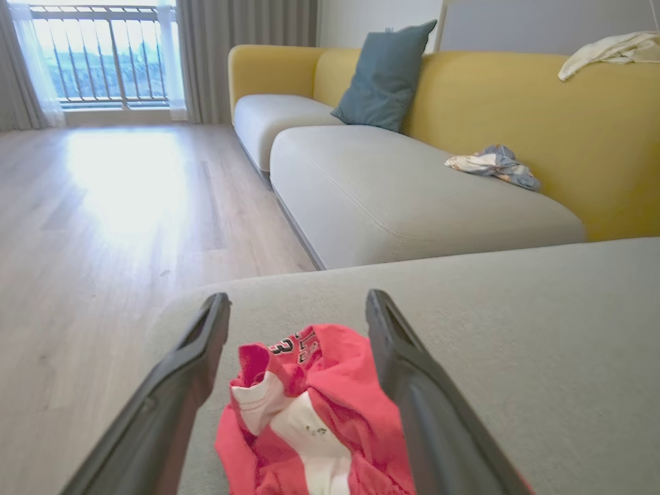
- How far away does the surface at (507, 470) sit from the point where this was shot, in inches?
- 2.4 in
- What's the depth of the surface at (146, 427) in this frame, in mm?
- 63 mm
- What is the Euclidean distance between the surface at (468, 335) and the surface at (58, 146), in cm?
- 288.0 cm
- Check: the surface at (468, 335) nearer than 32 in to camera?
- yes
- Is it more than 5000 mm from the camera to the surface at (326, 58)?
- no
